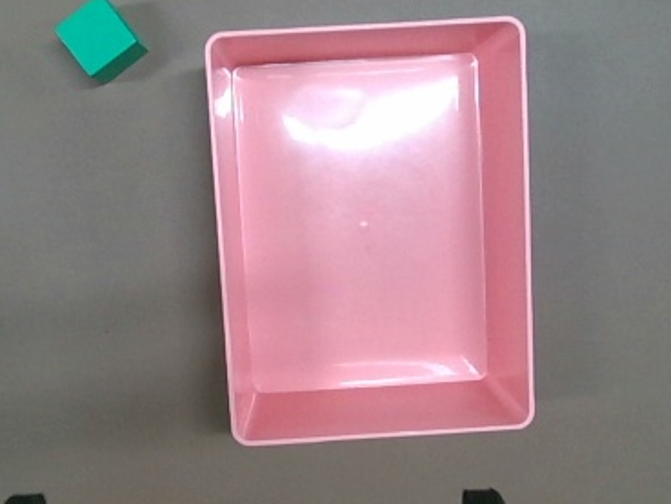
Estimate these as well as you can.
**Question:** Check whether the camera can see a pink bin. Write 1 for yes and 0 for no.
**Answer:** 1

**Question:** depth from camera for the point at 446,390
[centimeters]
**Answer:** around 64.6 centimetres

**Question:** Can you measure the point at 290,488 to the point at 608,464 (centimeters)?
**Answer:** around 30.4 centimetres

